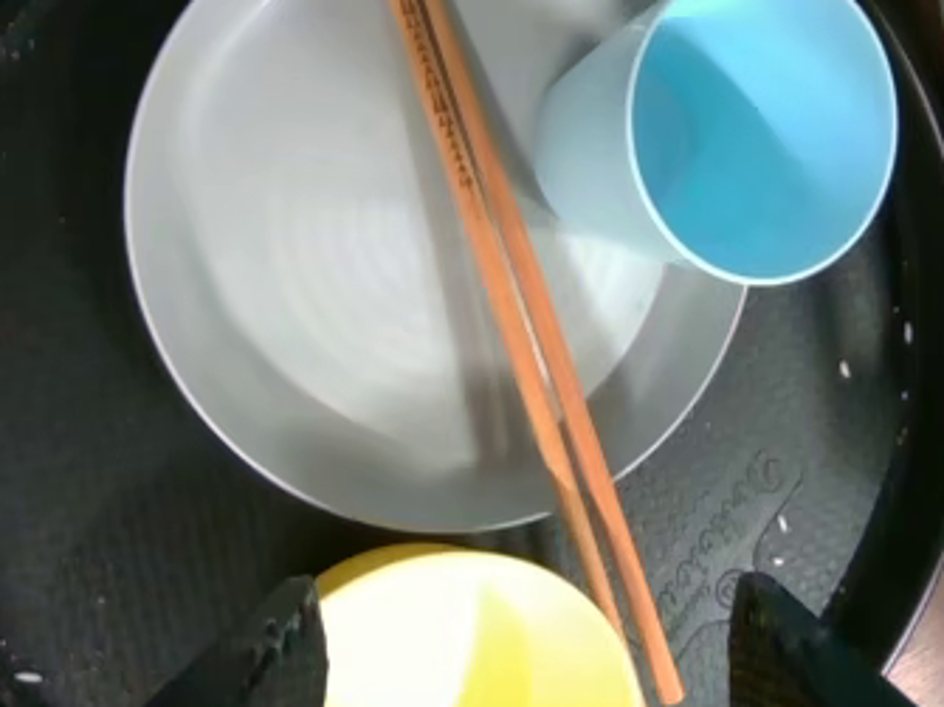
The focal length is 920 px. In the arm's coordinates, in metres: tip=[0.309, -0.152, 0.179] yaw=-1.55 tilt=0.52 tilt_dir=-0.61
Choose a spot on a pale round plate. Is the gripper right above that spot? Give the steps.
Pale round plate: pixel (302, 274)
Going straight down, the gripper lands at: (327, 386)
Error right in the picture ≈ -0.007 m
Error up in the picture ≈ 0.033 m
Picture right, in the arm's axes = (cos(yaw), sin(yaw)) = (cos(-1.55), sin(-1.55)) = (0.021, -1.000)
Picture up, in the arm's axes = (-sin(yaw), cos(yaw)) = (1.000, 0.021)
Move = error right * picture right + error up * picture up = -0.007 * (0.021, -1.000) + 0.033 * (1.000, 0.021) = (0.033, 0.008) m
Target = tip + move = (0.309, -0.152) + (0.033, 0.008) = (0.342, -0.144) m
Distance to move = sqrt(0.033^2 + 0.008^2) = 0.034 m
Lined up (within 0.02 m)? 0.034 >= 0.02, so no
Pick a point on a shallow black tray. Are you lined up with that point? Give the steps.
Shallow black tray: pixel (54, 536)
Going straight down, the gripper lands at: (327, 386)
Error right in the picture ≈ -0.074 m
Error up in the picture ≈ -0.039 m
Picture right, in the arm's axes = (cos(yaw), sin(yaw)) = (cos(-1.55), sin(-1.55)) = (0.021, -1.000)
Picture up, in the arm's axes = (-sin(yaw), cos(yaw)) = (1.000, 0.021)
Move = error right * picture right + error up * picture up = -0.074 * (0.021, -1.000) + (-0.039) * (1.000, 0.021) = (-0.041, 0.073) m
Target = tip + move = (0.309, -0.152) + (-0.041, 0.073) = (0.268, -0.079) m
Distance to move = sqrt((-0.041)^2 + 0.073^2) = 0.084 m
Lined up (within 0.02 m)? 0.084 >= 0.02, so no
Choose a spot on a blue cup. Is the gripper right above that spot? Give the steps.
Blue cup: pixel (717, 125)
Going straight down, the gripper lands at: (327, 386)
Error right in the picture ≈ 0.116 m
Error up in the picture ≈ 0.081 m
Picture right, in the arm's axes = (cos(yaw), sin(yaw)) = (cos(-1.55), sin(-1.55)) = (0.021, -1.000)
Picture up, in the arm's axes = (-sin(yaw), cos(yaw)) = (1.000, 0.021)
Move = error right * picture right + error up * picture up = 0.116 * (0.021, -1.000) + 0.081 * (1.000, 0.021) = (0.083, -0.114) m
Target = tip + move = (0.309, -0.152) + (0.083, -0.114) = (0.392, -0.266) m
Distance to move = sqrt(0.083^2 + (-0.114)^2) = 0.141 m
Lined up (within 0.02 m)? 0.141 >= 0.02, so no
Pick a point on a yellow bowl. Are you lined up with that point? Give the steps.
Yellow bowl: pixel (480, 688)
Going straight down, the gripper lands at: (327, 386)
Error right in the picture ≈ 0.049 m
Error up in the picture ≈ -0.099 m
Picture right, in the arm's axes = (cos(yaw), sin(yaw)) = (cos(-1.55), sin(-1.55)) = (0.021, -1.000)
Picture up, in the arm's axes = (-sin(yaw), cos(yaw)) = (1.000, 0.021)
Move = error right * picture right + error up * picture up = 0.049 * (0.021, -1.000) + (-0.099) * (1.000, 0.021) = (-0.098, -0.051) m
Target = tip + move = (0.309, -0.152) + (-0.098, -0.051) = (0.211, -0.203) m
Distance to move = sqrt((-0.098)^2 + (-0.051)^2) = 0.110 m
Lined up (within 0.02 m)? 0.110 >= 0.02, so no
